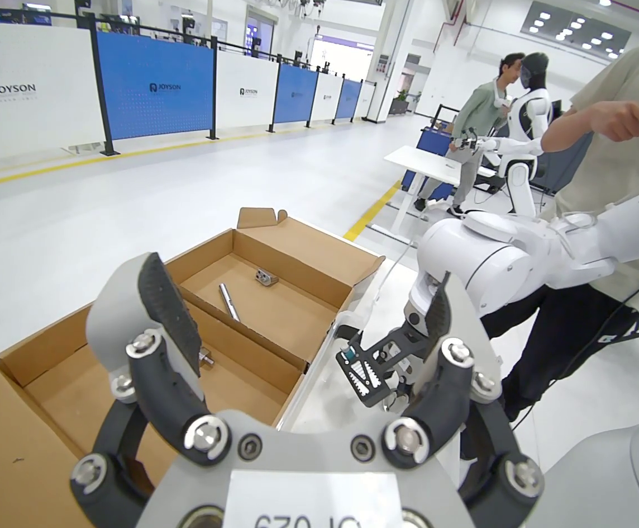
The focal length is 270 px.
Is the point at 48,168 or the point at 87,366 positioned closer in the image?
the point at 87,366

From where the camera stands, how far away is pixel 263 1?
15.933 ft

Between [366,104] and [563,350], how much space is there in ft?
19.294

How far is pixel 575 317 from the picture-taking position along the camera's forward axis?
0.742m

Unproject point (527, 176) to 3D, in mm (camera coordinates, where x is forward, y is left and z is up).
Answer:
(1817, -1417, 595)

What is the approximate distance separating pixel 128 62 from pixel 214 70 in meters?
0.998

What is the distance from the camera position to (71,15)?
1.824m

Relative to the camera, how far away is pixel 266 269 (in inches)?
24.33

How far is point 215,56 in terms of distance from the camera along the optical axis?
288.9 cm

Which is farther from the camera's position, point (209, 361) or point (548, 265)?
point (209, 361)

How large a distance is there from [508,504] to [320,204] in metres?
2.538

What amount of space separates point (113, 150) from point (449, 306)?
3355 millimetres

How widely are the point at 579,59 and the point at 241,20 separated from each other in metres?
6.567

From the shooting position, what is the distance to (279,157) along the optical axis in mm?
3356

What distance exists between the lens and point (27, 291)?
44.31 inches

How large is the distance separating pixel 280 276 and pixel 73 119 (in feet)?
9.415

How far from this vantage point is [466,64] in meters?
5.695

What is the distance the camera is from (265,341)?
396 mm

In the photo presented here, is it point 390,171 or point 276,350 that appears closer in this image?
point 276,350

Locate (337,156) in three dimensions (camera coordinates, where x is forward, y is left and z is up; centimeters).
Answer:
(384.2, -25.4, 154.0)

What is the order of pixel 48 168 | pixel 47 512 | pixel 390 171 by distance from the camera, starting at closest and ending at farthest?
pixel 47 512 < pixel 48 168 < pixel 390 171

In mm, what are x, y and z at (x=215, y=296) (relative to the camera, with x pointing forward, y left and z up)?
(524, 207, -65)

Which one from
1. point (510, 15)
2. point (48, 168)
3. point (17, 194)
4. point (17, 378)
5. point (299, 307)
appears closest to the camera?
point (17, 378)
